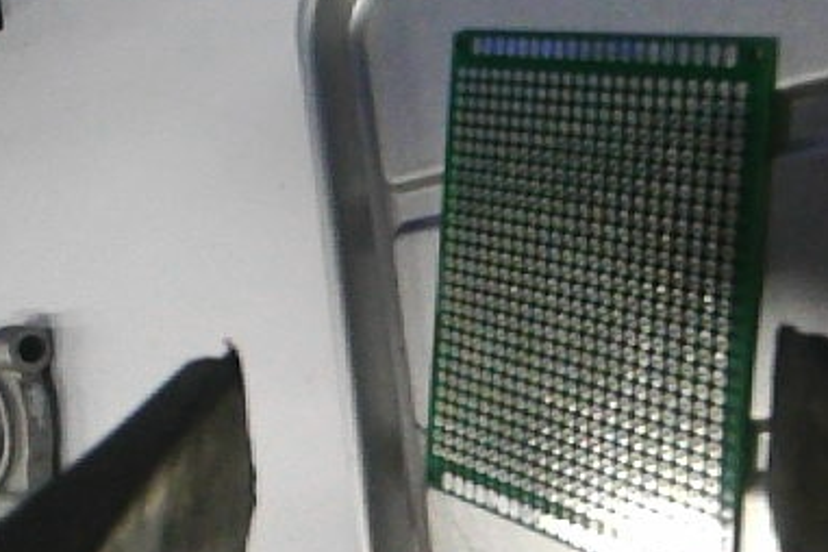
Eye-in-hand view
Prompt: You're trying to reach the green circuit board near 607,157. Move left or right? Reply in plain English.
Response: Going by the photo, right.

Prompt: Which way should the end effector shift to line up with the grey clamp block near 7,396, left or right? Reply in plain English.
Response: left

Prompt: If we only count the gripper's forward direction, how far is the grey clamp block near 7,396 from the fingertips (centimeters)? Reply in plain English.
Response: 13.9 cm along the approach axis.

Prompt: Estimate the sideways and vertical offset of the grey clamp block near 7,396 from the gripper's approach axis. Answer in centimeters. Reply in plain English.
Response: It's 12.8 cm to the left and 9.1 cm down.

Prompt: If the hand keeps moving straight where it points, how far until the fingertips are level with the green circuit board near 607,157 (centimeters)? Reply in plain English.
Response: It's 5.2 cm.

